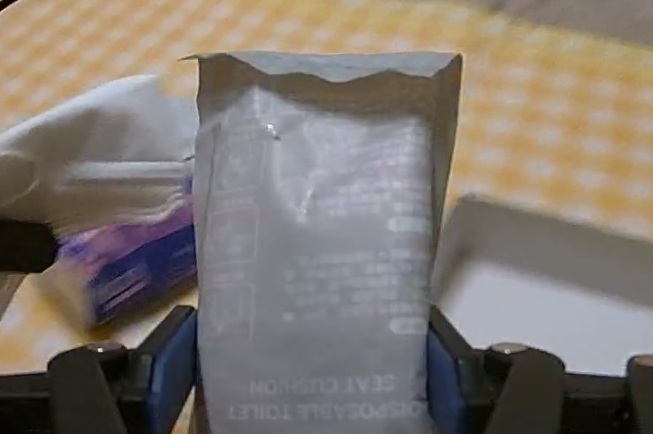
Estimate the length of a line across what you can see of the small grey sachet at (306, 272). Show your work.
Physical size ≈ 4.6 cm
Edges: (199, 268), (428, 278)
Apparent size = √((428 − 199)² + (278 − 268)²) = 229 px
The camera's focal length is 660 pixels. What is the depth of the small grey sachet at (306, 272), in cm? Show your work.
Distance from the camera = focal length × physical size ÷ apparent size = 660 × 4.6 ÷ 229 = 13.3 cm
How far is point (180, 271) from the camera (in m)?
0.404
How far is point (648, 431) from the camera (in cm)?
6.7
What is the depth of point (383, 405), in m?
0.116
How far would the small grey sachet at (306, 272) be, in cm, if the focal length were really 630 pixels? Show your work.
Distance from the camera = focal length × physical size ÷ apparent size = 630 × 4.6 ÷ 229 = 12.7 cm
